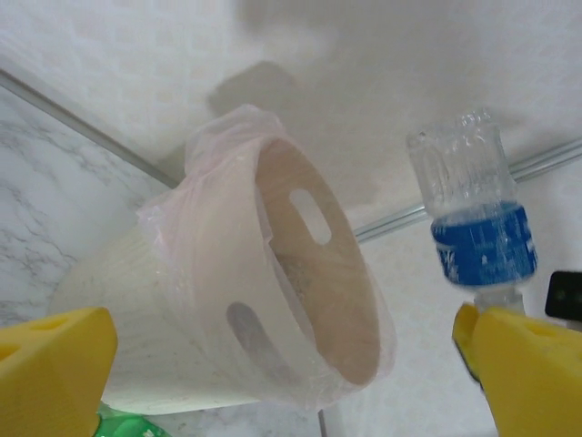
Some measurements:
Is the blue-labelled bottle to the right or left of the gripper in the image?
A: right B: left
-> A: right
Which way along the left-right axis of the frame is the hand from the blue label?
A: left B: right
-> A: left
